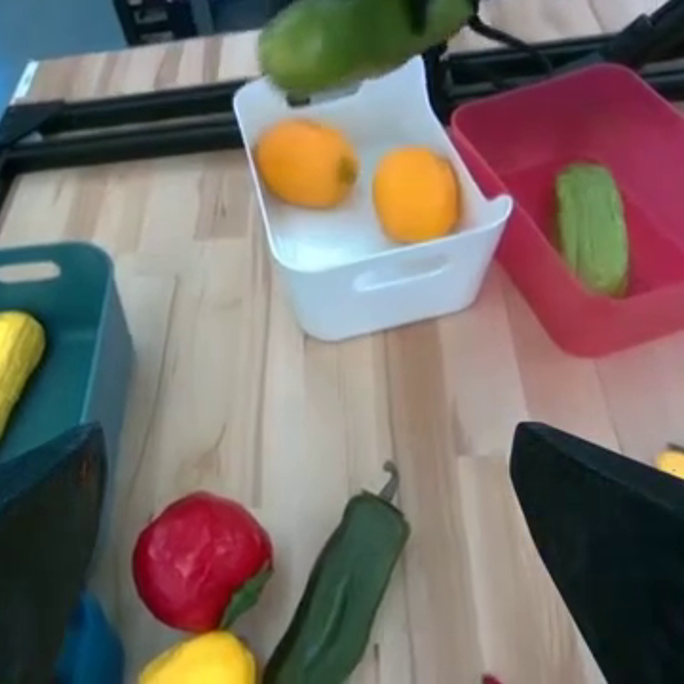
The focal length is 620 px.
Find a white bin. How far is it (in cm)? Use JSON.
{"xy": [371, 285], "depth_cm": 36.2}
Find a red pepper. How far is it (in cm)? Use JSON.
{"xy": [200, 559], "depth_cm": 28.1}
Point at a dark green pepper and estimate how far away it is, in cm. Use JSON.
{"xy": [342, 574], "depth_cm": 29.6}
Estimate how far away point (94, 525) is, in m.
0.10
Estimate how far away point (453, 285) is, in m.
0.38
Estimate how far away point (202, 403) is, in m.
0.40
